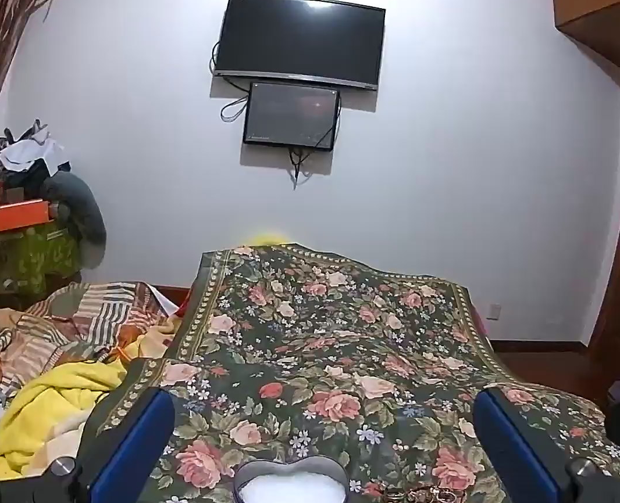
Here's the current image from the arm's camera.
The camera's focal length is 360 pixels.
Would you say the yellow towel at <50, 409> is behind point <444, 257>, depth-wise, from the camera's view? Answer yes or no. no
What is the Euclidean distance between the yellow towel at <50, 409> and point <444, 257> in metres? 1.75
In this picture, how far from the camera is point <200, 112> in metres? 1.54
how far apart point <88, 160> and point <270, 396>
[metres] 1.71
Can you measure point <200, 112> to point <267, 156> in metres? 0.39
